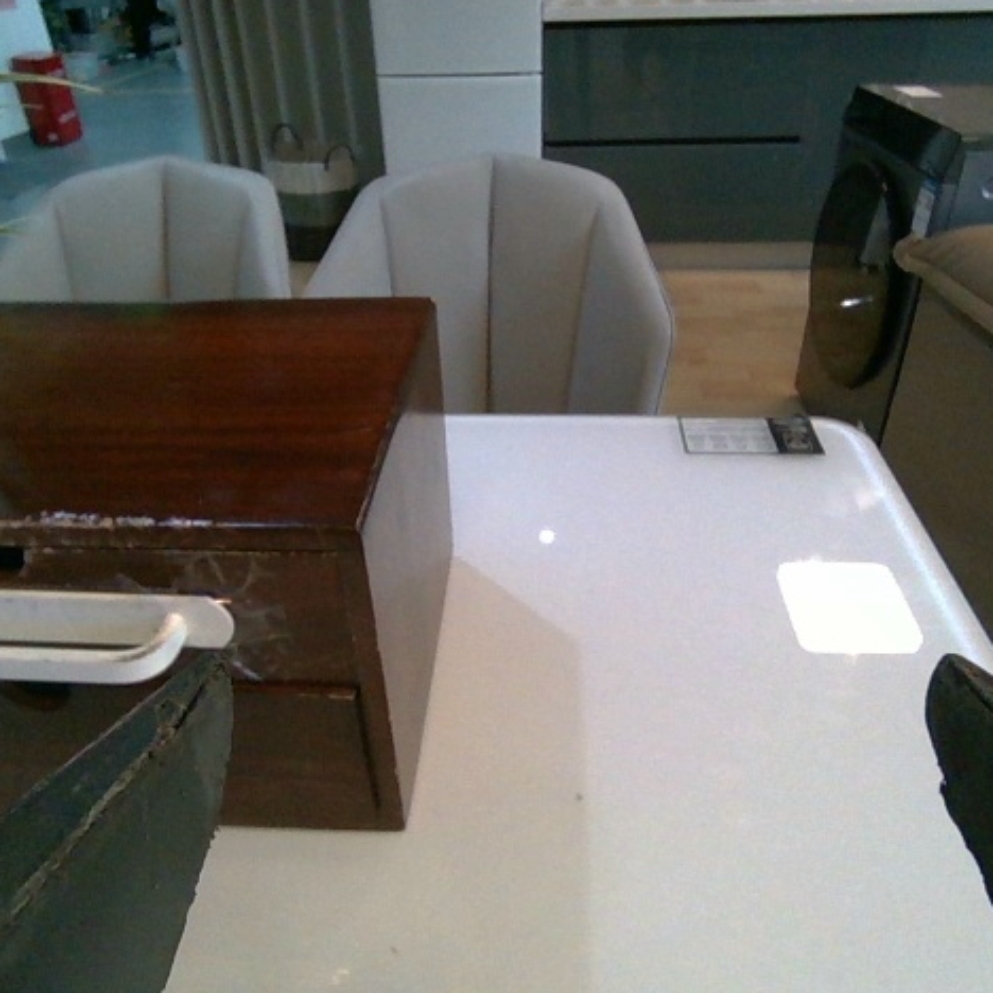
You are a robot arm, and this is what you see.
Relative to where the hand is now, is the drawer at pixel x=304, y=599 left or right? left
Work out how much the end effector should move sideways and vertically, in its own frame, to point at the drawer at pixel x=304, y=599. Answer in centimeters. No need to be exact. 10 to the left, 16 down
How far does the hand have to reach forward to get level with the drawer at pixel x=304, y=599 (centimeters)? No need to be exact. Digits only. 22
